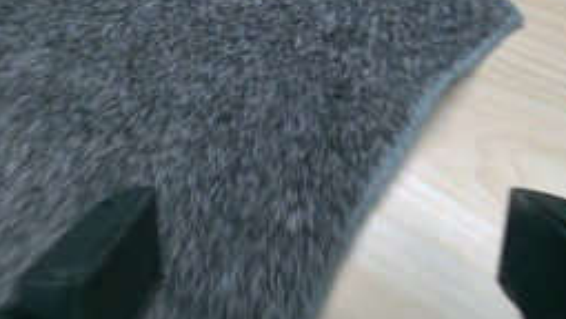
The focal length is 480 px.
Of the spot at (271, 244) and the spot at (334, 23), the one in front from the camera's view is the spot at (271, 244).
The distance separating the spot at (274, 78) and the spot at (489, 9) is roughly 10.2 centimeters.
Given the spot at (484, 180) and the spot at (274, 78), the farther one from the lens is the spot at (274, 78).
The estimated distance from the spot at (327, 18) to the spot at (484, 180) is 10.0 centimeters.
The direct distance between the spot at (271, 244) and the spot at (334, 23) works out to 10.9 centimeters.
